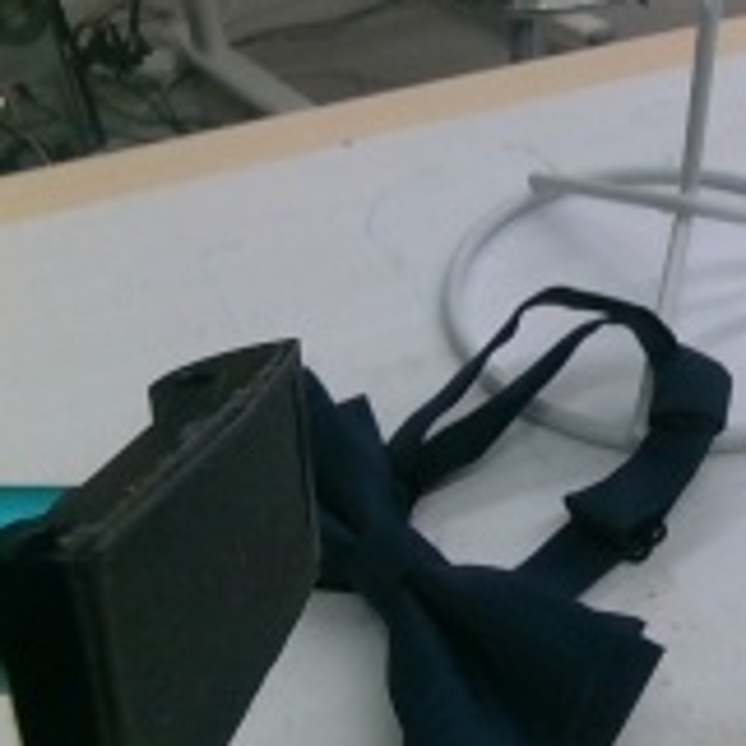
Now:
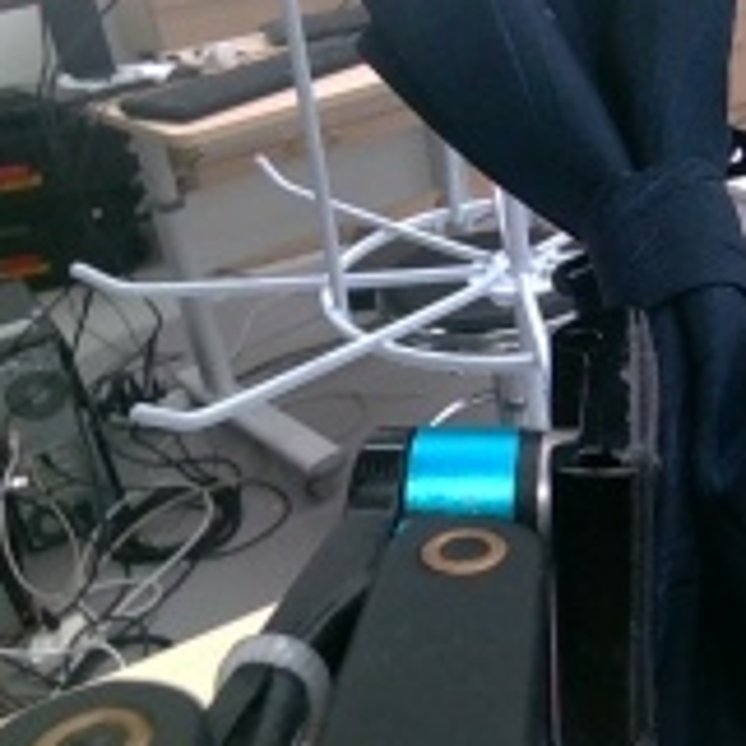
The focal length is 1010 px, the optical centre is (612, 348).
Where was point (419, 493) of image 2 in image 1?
moved
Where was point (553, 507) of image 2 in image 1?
on the gripper
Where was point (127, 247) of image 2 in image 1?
out of view
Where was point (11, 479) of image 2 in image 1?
out of view
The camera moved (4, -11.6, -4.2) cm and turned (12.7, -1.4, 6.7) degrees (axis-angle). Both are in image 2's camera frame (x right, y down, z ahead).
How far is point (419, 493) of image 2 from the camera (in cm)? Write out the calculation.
Match in image 1: it moved, so can't triangulate
Estimated depth ≈ 8.5 cm
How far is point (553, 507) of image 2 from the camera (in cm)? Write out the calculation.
Match in image 1: it moves with the camera, so can't triangulate
Estimated depth ≈ 8.2 cm
